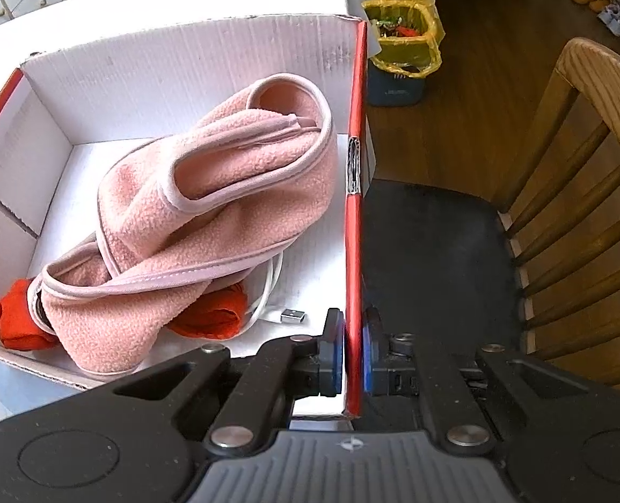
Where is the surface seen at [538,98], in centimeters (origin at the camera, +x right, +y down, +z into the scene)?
(83.5, -55.9, 122.3)

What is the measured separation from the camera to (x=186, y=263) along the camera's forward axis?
19.8 cm

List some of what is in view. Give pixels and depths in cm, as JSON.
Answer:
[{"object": "pink fleece garment", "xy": [205, 208], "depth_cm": 18.4}, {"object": "bin", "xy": [403, 37], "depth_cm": 101.5}, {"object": "red-and-white cardboard box", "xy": [194, 53], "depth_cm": 23.8}, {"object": "orange cloth", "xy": [17, 313], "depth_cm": 20.4}, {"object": "plug", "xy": [293, 316], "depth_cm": 23.8}]

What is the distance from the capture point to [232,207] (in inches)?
8.29

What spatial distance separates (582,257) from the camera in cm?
42.3

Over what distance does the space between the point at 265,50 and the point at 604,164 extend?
128.2 cm

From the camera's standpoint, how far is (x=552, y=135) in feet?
1.472

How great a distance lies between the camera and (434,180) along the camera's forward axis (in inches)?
43.83

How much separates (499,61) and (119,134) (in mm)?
1488

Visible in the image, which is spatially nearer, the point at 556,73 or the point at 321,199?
the point at 321,199

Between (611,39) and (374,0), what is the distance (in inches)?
53.44

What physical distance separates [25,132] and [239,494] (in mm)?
338

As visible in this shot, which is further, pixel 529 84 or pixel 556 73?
pixel 529 84

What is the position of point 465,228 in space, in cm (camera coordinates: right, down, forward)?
(25.6, -3.6, 62.9)

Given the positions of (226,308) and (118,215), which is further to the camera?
(226,308)

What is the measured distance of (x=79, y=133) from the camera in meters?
0.315

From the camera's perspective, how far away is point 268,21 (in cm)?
21.4

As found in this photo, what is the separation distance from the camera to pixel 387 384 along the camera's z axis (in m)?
0.095
